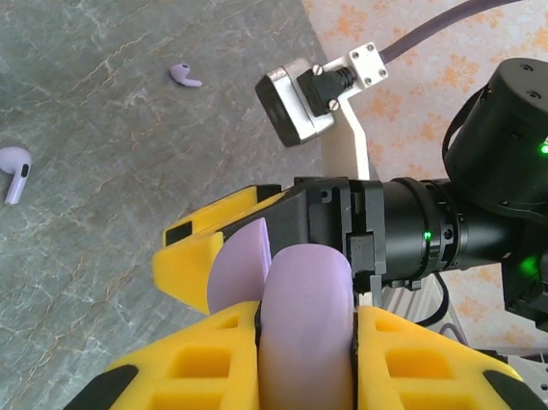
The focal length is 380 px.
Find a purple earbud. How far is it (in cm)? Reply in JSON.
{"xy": [180, 69], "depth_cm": 32.4}
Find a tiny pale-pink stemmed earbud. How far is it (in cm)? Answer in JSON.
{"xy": [15, 160], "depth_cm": 21.1}
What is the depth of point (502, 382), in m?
0.059
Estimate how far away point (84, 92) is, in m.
0.265
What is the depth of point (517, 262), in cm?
21.7
